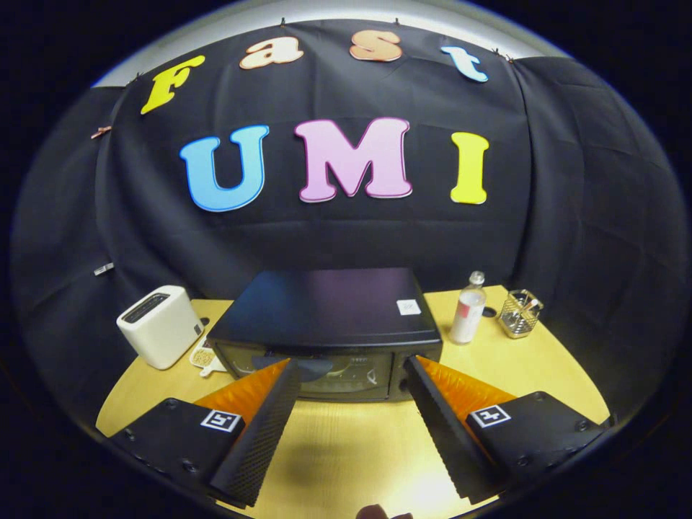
The black toaster oven near (326, 317) is at a depth of 31.1 cm.
The white pop-up toaster near (160, 326) is at a depth of 37.0 cm.
Pixel (360, 357) is at a depth of 26.1 cm.
Pixel (327, 260) is at a depth of 78.0 cm.
Pixel (217, 339) is at a depth of 26.4 cm.
Pixel (328, 225) is at a depth of 74.0 cm.
